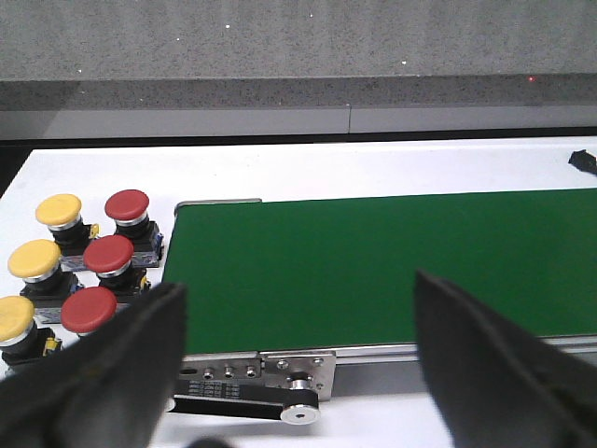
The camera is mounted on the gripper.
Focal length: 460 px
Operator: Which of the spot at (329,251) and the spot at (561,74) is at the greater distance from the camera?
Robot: The spot at (561,74).
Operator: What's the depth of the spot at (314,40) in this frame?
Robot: 611 millimeters.
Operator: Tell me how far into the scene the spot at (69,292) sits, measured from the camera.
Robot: 396 millimeters.
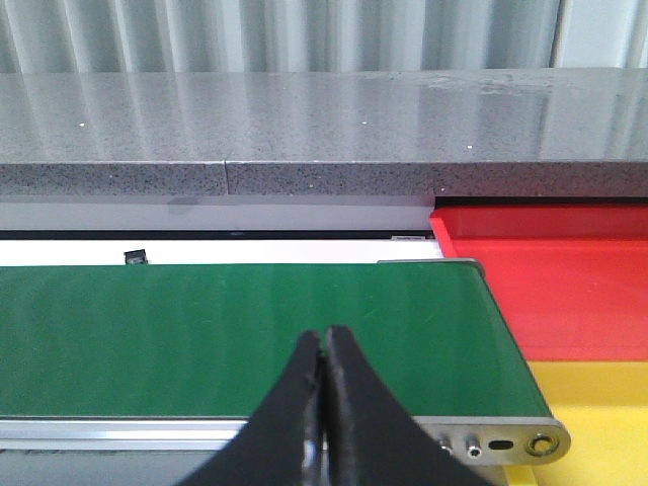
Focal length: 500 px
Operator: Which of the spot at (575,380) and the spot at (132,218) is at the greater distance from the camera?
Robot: The spot at (132,218).
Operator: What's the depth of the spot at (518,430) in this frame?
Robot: 239 millimeters.
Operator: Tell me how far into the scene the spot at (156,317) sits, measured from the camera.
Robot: 323 millimeters.
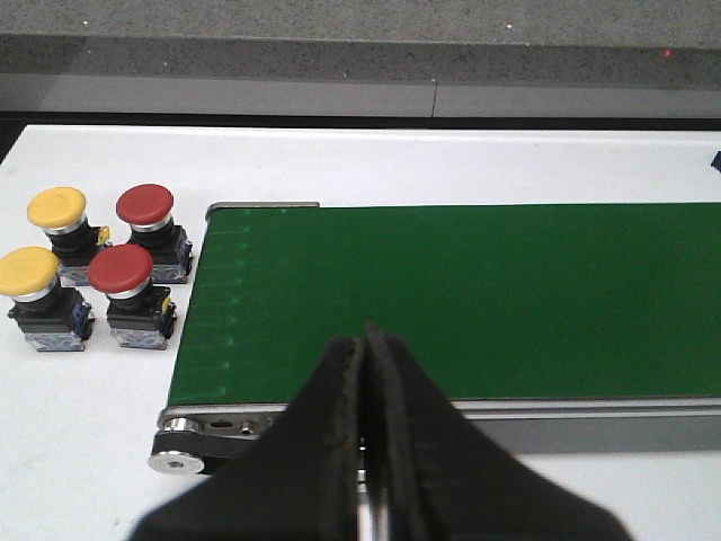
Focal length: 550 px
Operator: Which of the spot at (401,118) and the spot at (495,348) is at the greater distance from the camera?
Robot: The spot at (401,118).
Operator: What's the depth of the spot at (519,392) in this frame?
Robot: 297 millimeters.
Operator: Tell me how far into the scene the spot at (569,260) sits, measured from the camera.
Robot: 361 millimeters.
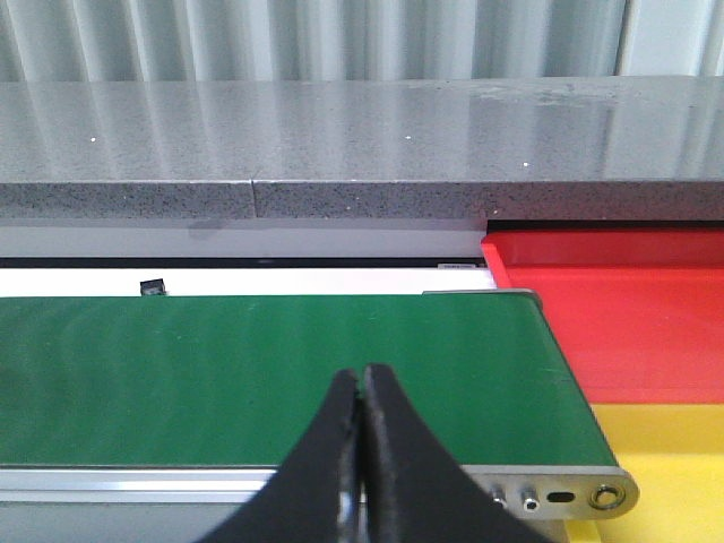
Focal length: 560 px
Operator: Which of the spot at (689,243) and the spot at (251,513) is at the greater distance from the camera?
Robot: The spot at (689,243).
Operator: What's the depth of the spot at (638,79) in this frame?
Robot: 915 millimeters.
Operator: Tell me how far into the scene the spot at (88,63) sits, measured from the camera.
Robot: 966 millimeters.
